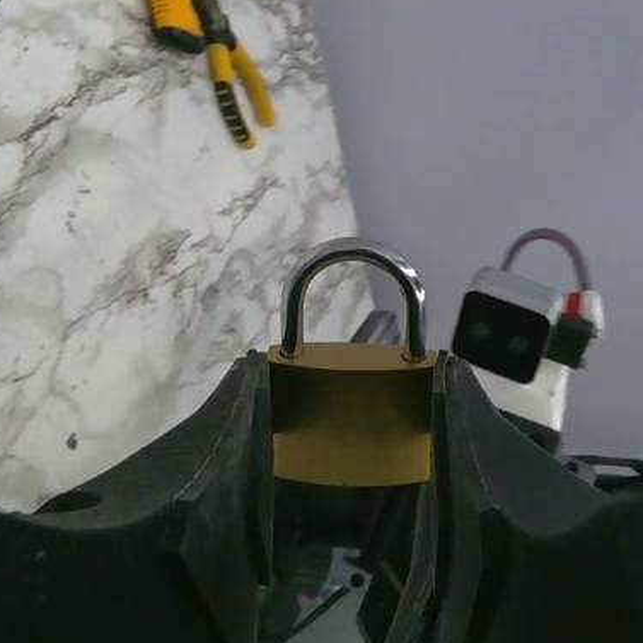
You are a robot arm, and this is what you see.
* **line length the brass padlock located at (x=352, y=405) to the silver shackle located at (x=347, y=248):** 32 mm
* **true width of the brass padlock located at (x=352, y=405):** 35 mm
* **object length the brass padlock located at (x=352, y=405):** 54 mm
